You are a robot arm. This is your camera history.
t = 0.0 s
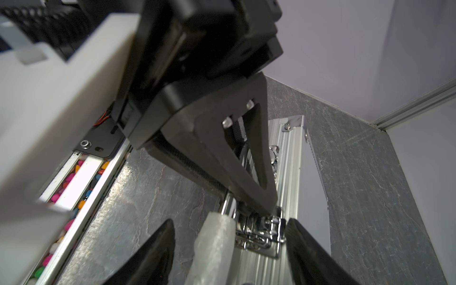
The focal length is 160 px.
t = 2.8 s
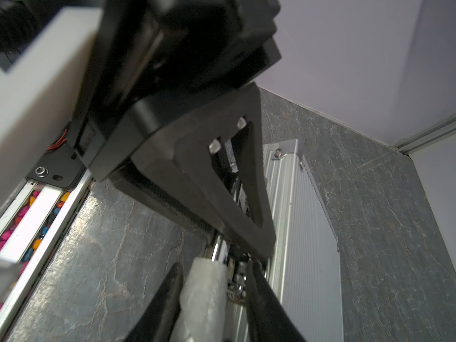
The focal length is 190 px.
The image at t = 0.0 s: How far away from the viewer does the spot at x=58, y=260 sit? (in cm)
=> 18.3
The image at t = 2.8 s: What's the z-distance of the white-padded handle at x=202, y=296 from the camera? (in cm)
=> 7.4
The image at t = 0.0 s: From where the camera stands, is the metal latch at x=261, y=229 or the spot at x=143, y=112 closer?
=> spot at x=143, y=112
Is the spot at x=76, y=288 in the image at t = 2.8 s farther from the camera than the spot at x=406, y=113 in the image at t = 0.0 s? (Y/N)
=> N
